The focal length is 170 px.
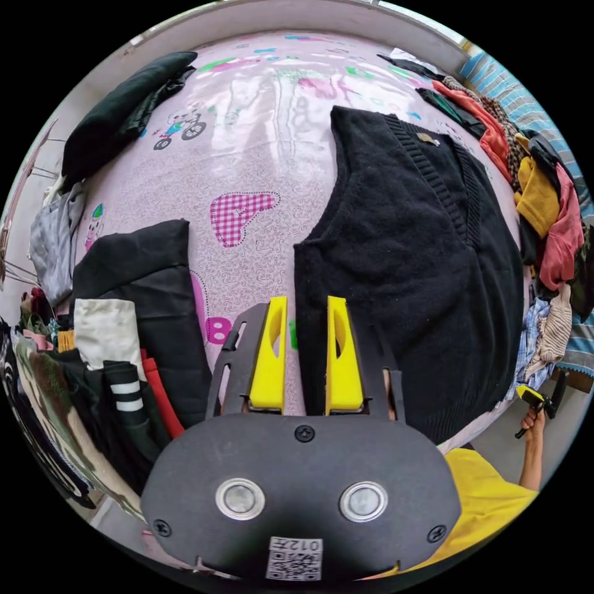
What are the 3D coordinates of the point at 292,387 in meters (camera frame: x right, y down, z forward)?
(-0.009, 0.109, 0.208)

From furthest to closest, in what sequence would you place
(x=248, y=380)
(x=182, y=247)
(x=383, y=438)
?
(x=182, y=247)
(x=248, y=380)
(x=383, y=438)

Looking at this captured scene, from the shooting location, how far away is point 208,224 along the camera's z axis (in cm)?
20.0

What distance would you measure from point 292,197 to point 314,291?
0.402 feet

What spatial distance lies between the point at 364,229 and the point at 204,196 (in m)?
0.22

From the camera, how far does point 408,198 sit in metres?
0.19

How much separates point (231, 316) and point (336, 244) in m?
0.16

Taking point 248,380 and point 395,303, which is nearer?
point 248,380

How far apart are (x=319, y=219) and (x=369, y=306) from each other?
0.400ft

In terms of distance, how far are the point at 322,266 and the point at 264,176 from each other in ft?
0.49

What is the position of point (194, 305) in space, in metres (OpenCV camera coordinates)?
(-0.132, 0.005, 0.196)

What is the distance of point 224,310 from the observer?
20.7 cm

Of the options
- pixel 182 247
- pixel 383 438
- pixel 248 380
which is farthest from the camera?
pixel 182 247

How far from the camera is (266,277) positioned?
0.666ft

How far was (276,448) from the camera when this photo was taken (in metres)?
0.04

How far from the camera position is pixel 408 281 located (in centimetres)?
19.9

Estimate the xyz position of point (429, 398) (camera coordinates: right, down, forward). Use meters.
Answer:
(0.216, 0.159, 0.212)

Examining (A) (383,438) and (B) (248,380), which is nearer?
(A) (383,438)

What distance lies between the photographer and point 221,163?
0.19 metres

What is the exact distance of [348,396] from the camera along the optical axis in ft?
0.21

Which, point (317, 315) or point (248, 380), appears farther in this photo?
point (317, 315)

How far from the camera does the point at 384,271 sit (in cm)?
19.8

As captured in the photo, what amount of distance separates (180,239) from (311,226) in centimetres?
16.6
